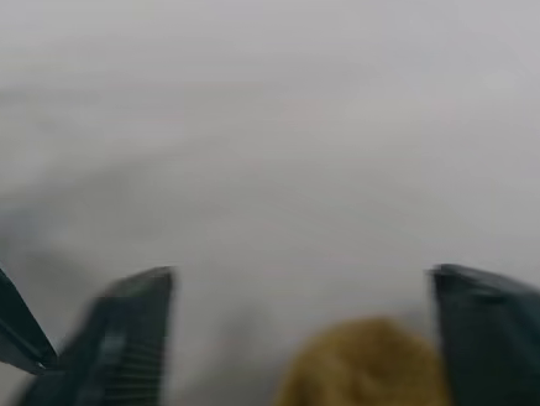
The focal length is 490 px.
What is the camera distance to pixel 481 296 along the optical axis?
3.10 inches

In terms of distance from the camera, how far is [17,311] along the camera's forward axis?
9.5 cm

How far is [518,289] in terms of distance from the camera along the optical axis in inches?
3.08

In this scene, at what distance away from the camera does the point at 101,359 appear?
0.063 m

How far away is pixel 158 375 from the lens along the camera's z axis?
0.089 metres

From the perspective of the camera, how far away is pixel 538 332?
6.7 cm

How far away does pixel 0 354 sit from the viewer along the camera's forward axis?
0.101 metres

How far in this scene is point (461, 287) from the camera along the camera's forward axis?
8.8 cm

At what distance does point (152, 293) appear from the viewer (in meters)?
0.092
